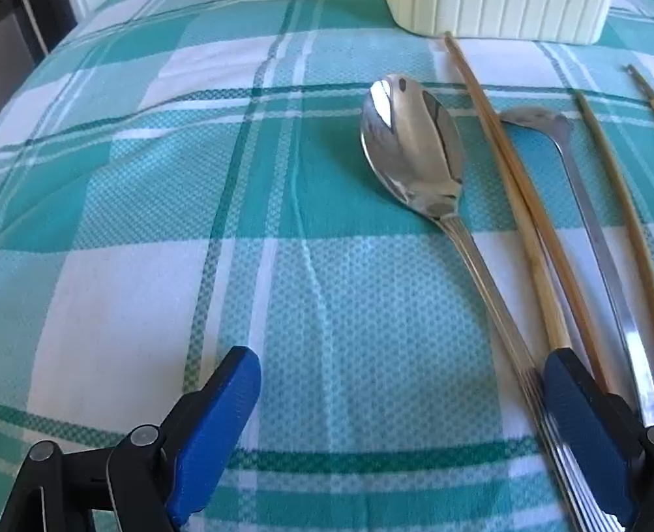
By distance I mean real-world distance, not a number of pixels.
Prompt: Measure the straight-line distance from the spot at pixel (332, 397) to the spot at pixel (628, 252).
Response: Roughly 12.4 centimeters.

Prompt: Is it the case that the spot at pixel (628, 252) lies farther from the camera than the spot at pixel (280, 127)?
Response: No.

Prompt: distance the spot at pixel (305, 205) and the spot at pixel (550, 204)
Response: Roughly 9.9 centimeters.

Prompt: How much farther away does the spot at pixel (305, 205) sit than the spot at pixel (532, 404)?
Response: Roughly 5.0 centimeters.

